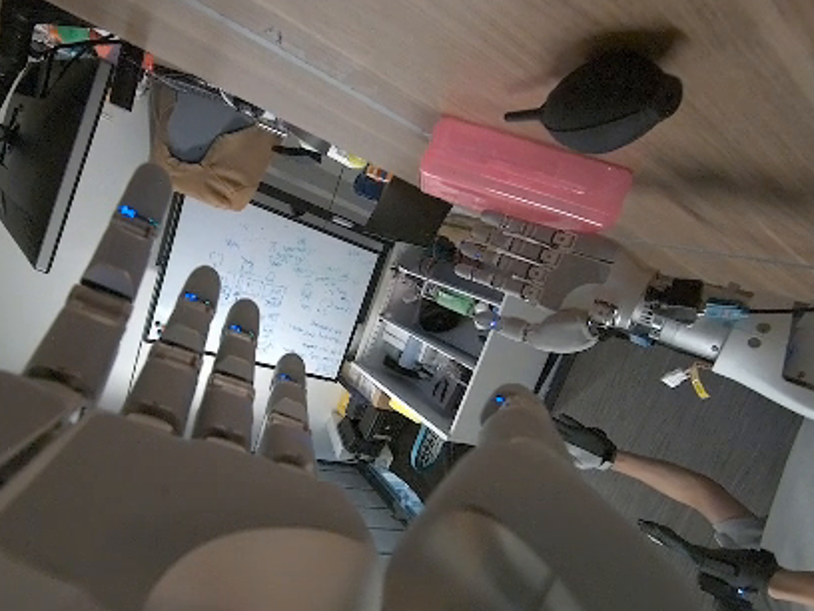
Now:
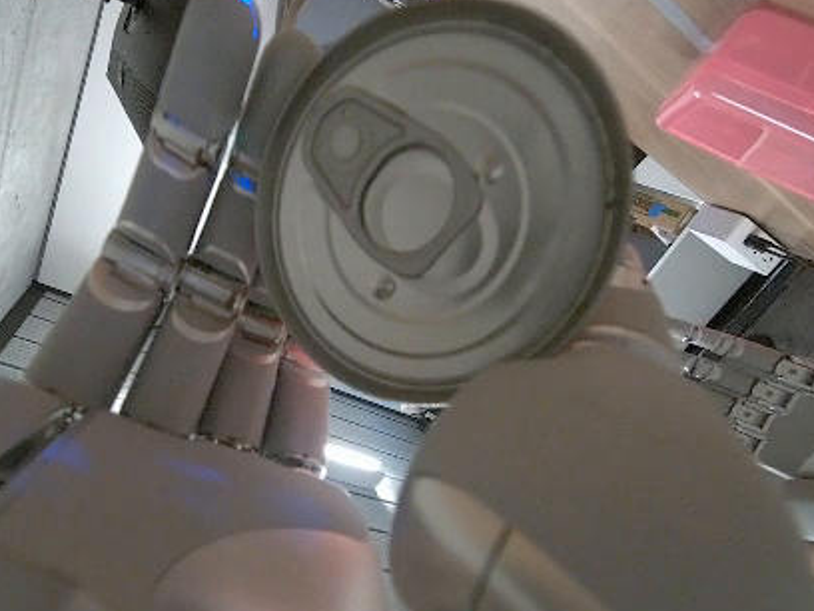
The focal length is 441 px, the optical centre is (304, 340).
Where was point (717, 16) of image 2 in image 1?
[426, 122]
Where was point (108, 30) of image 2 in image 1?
out of view
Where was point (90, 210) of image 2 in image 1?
out of view
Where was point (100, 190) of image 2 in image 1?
out of view
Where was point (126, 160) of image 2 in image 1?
[20, 274]
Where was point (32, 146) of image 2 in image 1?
out of view
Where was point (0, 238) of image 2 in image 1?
out of view
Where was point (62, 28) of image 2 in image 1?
out of view
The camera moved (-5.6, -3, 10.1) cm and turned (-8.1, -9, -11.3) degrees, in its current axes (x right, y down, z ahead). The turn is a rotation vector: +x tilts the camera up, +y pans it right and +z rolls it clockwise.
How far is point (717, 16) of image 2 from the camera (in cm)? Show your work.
Same point in image 1: (426, 122)
Lens distortion: small, but non-square pixels can throw off triangulation
Depth by eye ≈ 34.0 cm
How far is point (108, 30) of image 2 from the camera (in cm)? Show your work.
Same point in image 1: out of view, so can't triangulate
Depth by eye ≈ 198.3 cm
